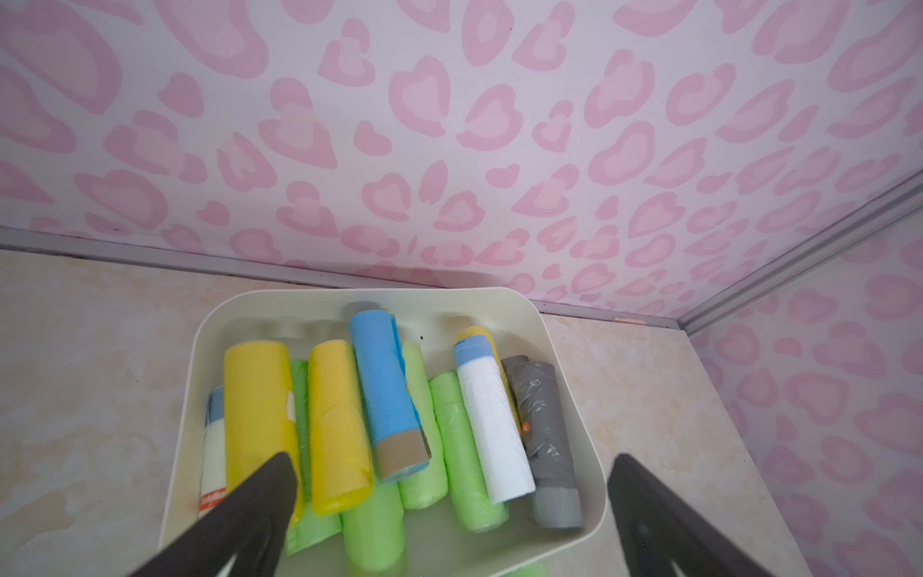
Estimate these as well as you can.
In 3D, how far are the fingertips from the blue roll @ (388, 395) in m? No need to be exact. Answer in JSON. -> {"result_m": 0.20}
